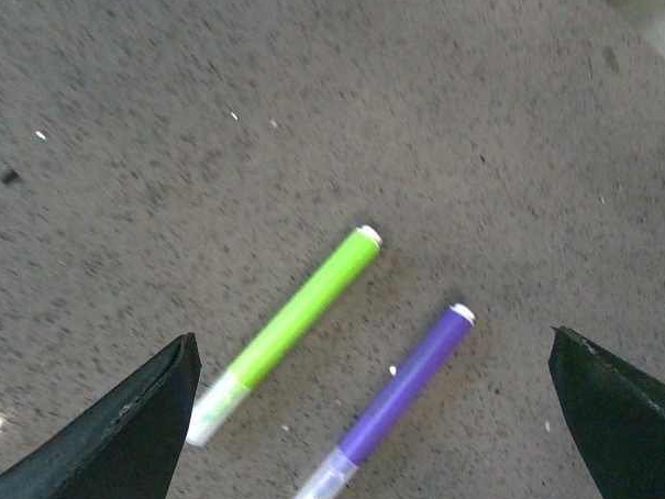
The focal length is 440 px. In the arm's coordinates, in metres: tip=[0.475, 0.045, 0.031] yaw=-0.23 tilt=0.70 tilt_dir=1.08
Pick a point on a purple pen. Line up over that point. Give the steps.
Purple pen: pixel (323, 486)
Where the gripper would land: (294, 332)
Gap right in the picture ~ 0.019 m
Gap up in the picture ~ -0.075 m
Picture right, in the arm's axes = (cos(yaw), sin(yaw)) = (cos(-0.23), sin(-0.23)) = (0.974, -0.228)
Picture up, in the arm's axes = (-sin(yaw), cos(yaw)) = (0.228, 0.974)
Move = gap right * picture right + gap up * picture up = 0.019 * (0.974, -0.228) + (-0.075) * (0.228, 0.974) = (0.001, -0.077) m
Target = tip + move = (0.475, 0.045) + (0.001, -0.077) = (0.476, -0.032) m
Length of the move = sqrt(0.001**2 + (-0.077)**2) = 0.077 m
Lined up already (within 0.02 m)? 0.077 >= 0.02, so no
